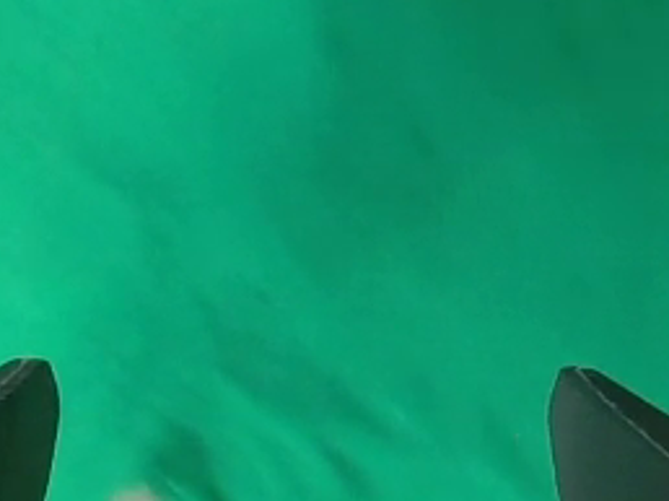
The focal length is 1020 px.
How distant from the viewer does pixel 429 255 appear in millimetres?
214

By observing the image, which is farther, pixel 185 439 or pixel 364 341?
pixel 185 439

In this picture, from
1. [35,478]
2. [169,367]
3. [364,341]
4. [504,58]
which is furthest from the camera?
[169,367]

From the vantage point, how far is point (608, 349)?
0.671ft

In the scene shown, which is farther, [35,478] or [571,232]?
[571,232]

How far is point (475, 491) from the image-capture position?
227 millimetres

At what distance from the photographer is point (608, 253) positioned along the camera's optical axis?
199 millimetres

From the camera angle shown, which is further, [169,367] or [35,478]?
[169,367]

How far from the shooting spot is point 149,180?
0.778ft

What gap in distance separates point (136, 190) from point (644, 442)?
0.511ft

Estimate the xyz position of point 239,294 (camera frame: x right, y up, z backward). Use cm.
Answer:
(-2.2, -1.0, -23.6)

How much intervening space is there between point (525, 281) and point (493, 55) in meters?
0.05

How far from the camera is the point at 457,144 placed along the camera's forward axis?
0.20 metres

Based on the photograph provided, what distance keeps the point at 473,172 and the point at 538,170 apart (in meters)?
0.01

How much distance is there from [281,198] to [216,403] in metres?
0.06

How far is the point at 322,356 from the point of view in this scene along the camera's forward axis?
0.23 metres

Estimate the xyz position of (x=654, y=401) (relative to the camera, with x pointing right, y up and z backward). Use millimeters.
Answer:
(64, -30, -204)

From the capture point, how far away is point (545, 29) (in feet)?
0.63

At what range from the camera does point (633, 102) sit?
18.9 centimetres

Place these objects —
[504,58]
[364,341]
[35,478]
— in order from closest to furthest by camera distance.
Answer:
[35,478], [504,58], [364,341]

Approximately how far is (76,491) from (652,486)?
20.4 cm

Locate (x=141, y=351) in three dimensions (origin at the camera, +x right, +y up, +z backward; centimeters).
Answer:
(-4.8, -2.5, -25.3)
